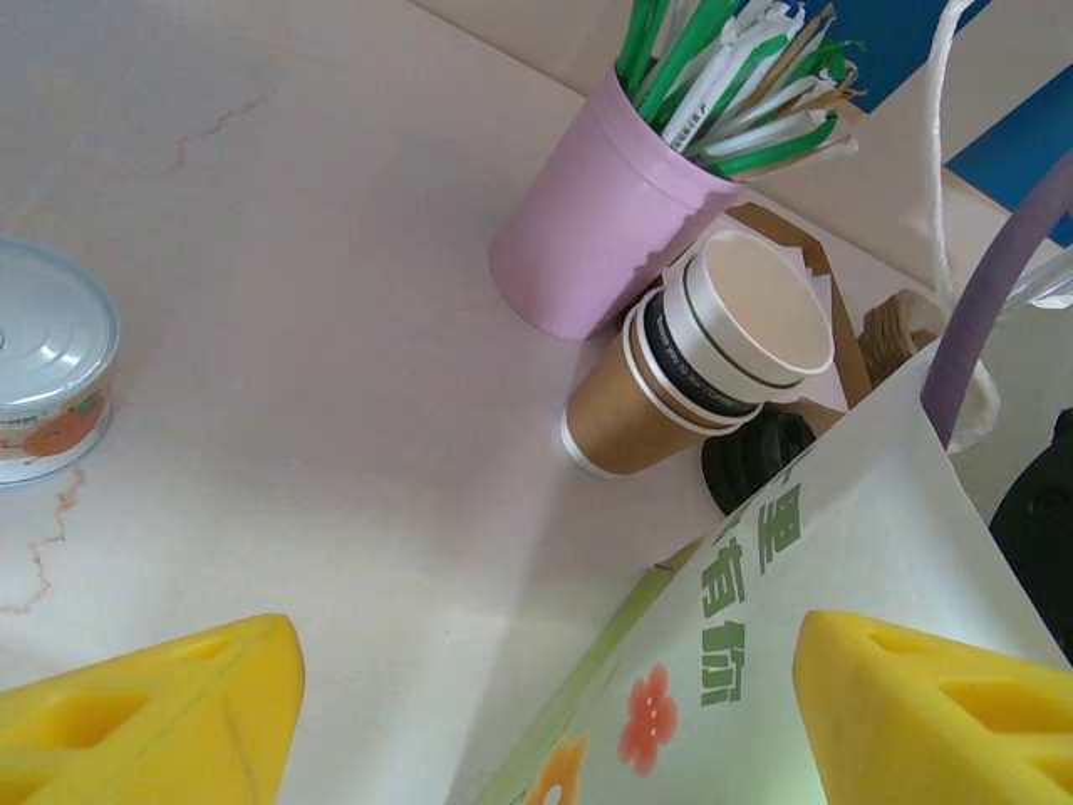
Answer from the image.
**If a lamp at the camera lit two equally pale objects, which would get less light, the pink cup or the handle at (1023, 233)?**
The pink cup.

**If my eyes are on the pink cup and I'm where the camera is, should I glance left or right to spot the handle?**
Right.

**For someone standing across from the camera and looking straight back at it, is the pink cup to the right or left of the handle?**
Right.

